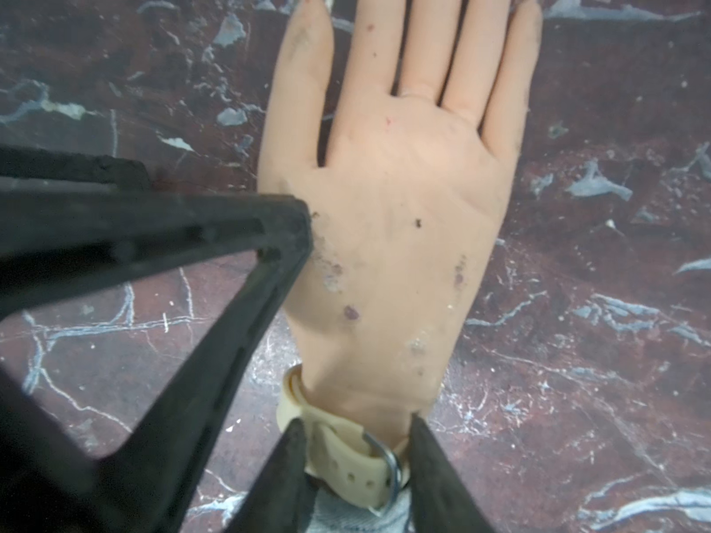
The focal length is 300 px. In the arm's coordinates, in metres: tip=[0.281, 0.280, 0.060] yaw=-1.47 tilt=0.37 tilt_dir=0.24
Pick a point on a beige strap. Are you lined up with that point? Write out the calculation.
Beige strap: at (345, 461)
Where the gripper would land: (357, 433)
Error right in the image ≈ -0.002 m
Error up in the image ≈ -0.003 m
Image right, in the arm's axes = (cos(yaw), sin(yaw)) = (cos(-1.47), sin(-1.47)) = (0.101, -0.995)
Image up, in the arm's axes = (-sin(yaw), cos(yaw)) = (0.995, 0.101)
Move = error right × image right + error up × image up = -0.002 × (0.101, -0.995) + (-0.003) × (0.995, 0.101) = (-0.003, 0.002) m
Goal = tip + move = (0.281, 0.280) + (-0.003, 0.002) = (0.278, 0.282) m
Distance to move = √((-0.003)² + 0.002²) = 0.004 m
Lined up (within 0.02 m)? 0.004 < 0.02, so yes
